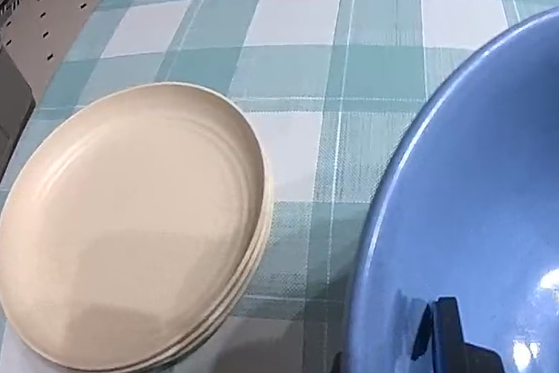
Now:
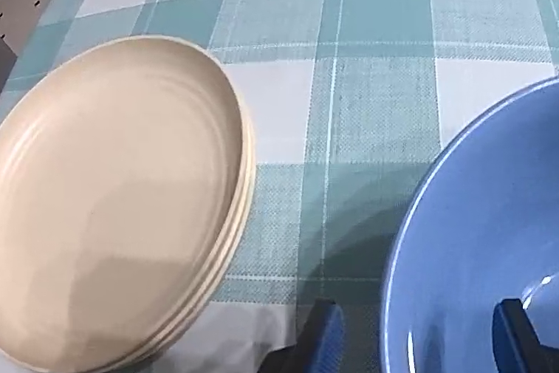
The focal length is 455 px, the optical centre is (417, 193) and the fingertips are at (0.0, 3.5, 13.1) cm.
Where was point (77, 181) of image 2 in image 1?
[108, 204]
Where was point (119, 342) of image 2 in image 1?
[144, 346]
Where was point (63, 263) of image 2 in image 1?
[92, 274]
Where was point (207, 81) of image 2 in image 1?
[229, 125]
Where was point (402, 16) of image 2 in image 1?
[398, 77]
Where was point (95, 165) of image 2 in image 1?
[125, 192]
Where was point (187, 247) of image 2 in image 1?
[211, 268]
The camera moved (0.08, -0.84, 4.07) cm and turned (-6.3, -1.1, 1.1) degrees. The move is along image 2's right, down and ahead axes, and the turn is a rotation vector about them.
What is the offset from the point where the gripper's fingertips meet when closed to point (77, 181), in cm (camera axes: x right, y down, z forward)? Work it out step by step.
Same point in image 1: (108, 204)
Lens distortion: too large to triangulate
Depth by eye ≈ 21.3 cm
Right of the camera ≈ -20.0 cm
Down from the camera ≈ -0.7 cm
Offset = (right, down, depth) - fingertips = (-20.0, -0.7, 21.3) - (0.0, 3.5, 13.1) = (-20.0, -4.2, 8.2) cm
Would closing now pinch that exact spot? no
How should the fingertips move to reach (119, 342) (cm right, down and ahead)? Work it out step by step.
Same point in image 1: (144, 346)
Lens distortion: too large to triangulate
Depth by eye ≈ 17.7 cm
Right of the camera ≈ -14.5 cm
Down from the camera ≈ 7.2 cm
Offset = (right, down, depth) - fingertips = (-14.5, 7.2, 17.7) - (0.0, 3.5, 13.1) = (-14.5, 3.7, 4.6) cm
Would closing now pinch that exact spot? no
